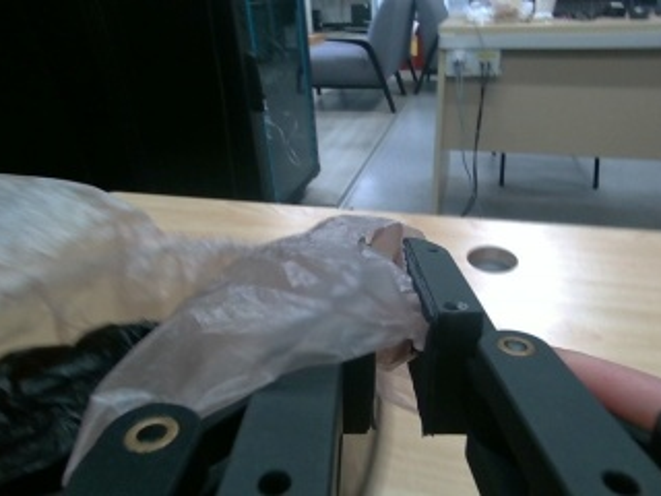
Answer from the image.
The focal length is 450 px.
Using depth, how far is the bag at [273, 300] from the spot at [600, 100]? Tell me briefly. Taking depth into account, the bag at [273, 300] and the spot at [600, 100] are 159.9 centimeters apart.
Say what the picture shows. A black gripper is grasping a translucent plastic bag above a wooden table in an office-like room.
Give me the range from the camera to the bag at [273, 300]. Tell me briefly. The distance from the camera to the bag at [273, 300] is 8.3 centimeters.
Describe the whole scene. A black two-jawed gripper holds part of a crumpled, translucent plastic bag over a light wooden tabletop, with crinkled black plastic at the left and part of a finger visible at the right. The tabletop has a round hole in it. Behind it are a dark cabinet-like object, a grey chair and another desk with cables hanging from a power outlet.
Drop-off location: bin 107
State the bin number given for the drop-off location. The drop-off location is bin 107.
